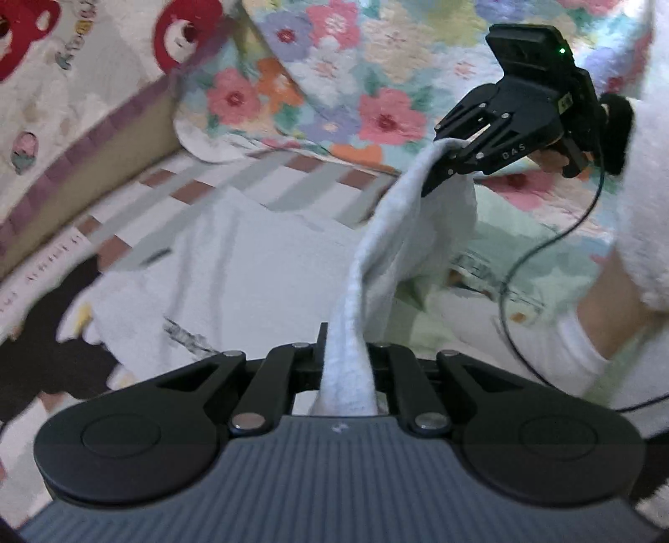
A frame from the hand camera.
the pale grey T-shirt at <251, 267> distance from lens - 0.43 m
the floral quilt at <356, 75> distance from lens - 0.61 m
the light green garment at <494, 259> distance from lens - 0.43 m
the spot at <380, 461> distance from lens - 0.05 m
